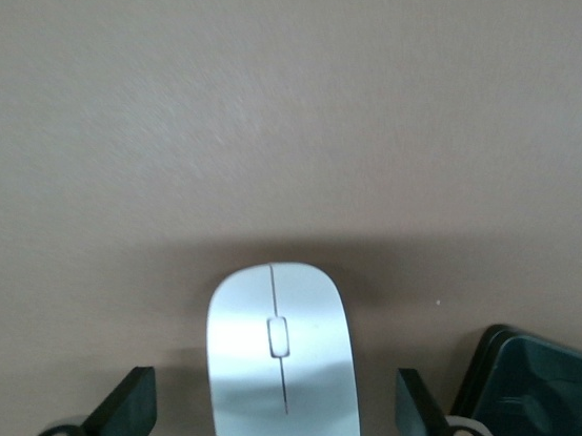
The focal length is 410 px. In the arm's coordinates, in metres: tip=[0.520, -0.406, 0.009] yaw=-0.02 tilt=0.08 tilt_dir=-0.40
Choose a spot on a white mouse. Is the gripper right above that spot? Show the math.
White mouse: at (281, 377)
Spot straight below the gripper: (276, 378)
Offset right in the picture ~ 0.002 m
Offset up in the picture ~ 0.002 m
Picture right, in the arm's axes = (cos(yaw), sin(yaw)) = (cos(-0.02), sin(-0.02)) = (1.000, -0.020)
Picture up, in the arm's axes = (-sin(yaw), cos(yaw)) = (0.020, 1.000)
Move = offset right * picture right + offset up * picture up = 0.002 * (1.000, -0.020) + 0.002 * (0.020, 1.000) = (0.002, 0.002) m
New position = tip + move = (0.520, -0.406) + (0.002, 0.002) = (0.522, -0.404) m
Distance to move = sqrt(0.002**2 + 0.002**2) = 0.003 m
Lined up (within 0.02 m)? 0.003 < 0.02, so yes
